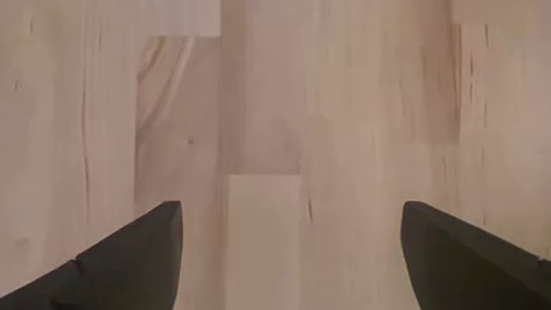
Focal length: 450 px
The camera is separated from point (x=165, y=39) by 10.3 inches.
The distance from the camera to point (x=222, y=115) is 10.3 inches.
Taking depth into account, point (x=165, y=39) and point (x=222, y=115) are 2.2 inches apart.
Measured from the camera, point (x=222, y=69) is 10.3 inches away.
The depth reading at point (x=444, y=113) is 10.7 inches.
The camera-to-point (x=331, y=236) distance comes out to 10.3 inches.
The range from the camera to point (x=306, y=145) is 10.4 inches.
